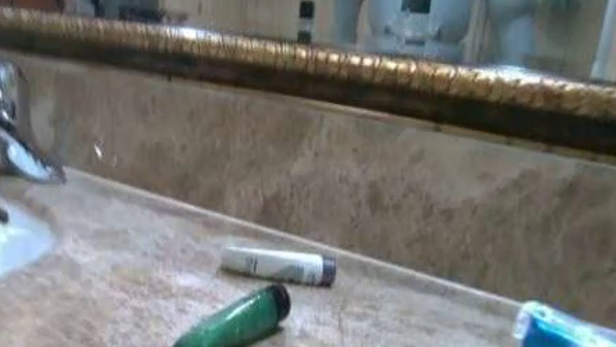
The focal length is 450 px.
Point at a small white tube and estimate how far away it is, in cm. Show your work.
Pixel: (274, 264)
Opposite edges: (223, 259), (334, 272)
Size in the image = √((334 − 223)² + (272 − 259)²) = 112 px
Physical size ≈ 11.1 cm
Depth = focal length × physical size / size in the image = 450 × 11.1 / 112 = 44.6 cm
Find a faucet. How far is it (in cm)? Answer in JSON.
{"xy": [11, 151], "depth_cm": 62.2}
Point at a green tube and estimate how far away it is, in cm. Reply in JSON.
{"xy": [253, 318], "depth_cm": 33.5}
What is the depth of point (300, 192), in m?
0.56
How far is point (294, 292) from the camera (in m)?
0.43
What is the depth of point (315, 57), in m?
0.53
